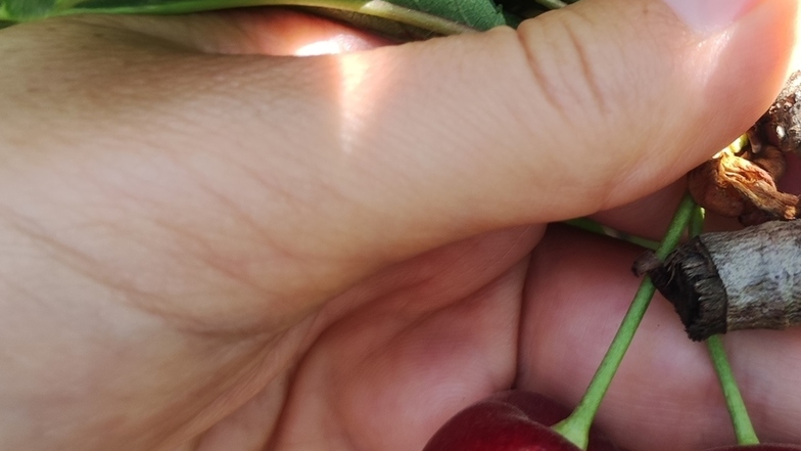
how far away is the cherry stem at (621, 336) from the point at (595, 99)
28 mm
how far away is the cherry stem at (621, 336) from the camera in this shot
142 mm
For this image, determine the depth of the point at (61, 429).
141 mm
